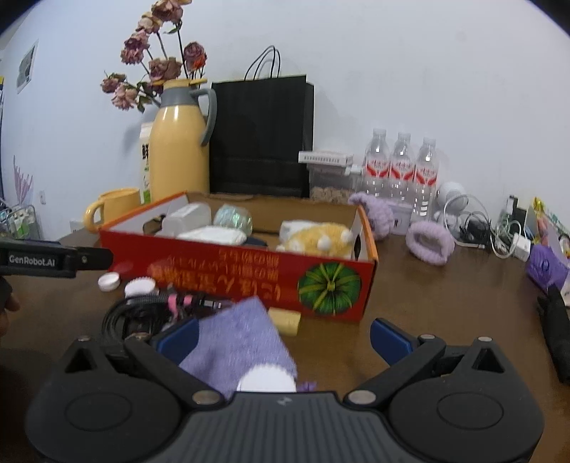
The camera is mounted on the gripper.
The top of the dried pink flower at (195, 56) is 412mm above the table.
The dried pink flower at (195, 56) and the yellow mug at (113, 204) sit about 373mm from each other.
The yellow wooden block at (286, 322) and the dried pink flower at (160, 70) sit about 606mm from each other.
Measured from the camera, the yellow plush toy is 305mm away.
